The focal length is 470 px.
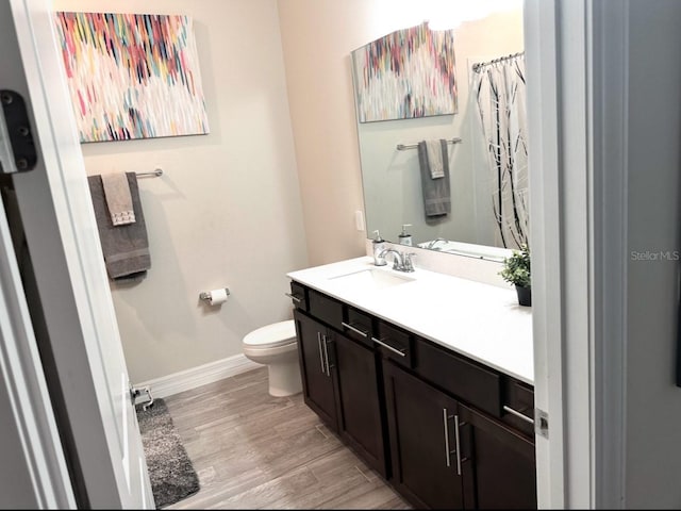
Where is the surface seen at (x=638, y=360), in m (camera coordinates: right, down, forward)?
(0.44, 0.16, 0.69)

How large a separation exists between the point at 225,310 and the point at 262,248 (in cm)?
42

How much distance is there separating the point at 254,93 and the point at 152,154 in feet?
2.13

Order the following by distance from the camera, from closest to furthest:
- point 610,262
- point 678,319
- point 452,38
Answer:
point 610,262 < point 678,319 < point 452,38

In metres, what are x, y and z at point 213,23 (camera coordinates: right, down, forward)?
(-0.66, -1.20, 2.41)

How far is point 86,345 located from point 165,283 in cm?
226

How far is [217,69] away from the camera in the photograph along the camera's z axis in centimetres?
248

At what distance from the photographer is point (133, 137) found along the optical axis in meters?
2.44

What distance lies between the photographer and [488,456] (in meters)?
1.27

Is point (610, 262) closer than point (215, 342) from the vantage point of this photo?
Yes

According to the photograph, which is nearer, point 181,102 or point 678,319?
point 678,319

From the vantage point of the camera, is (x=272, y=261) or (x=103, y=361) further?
(x=272, y=261)

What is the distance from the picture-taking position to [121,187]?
8.00ft

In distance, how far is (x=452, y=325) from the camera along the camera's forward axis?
1.50 metres

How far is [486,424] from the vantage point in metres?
1.27

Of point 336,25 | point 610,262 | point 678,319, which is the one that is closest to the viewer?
point 610,262

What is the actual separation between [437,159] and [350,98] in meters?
0.69

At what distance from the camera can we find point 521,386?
1.14 meters

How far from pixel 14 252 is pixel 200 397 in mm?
1921

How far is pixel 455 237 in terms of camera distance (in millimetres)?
2123

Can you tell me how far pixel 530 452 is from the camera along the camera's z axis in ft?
3.75

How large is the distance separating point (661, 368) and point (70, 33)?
2.69 m

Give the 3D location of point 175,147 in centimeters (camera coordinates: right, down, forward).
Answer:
(-90, -59, 254)
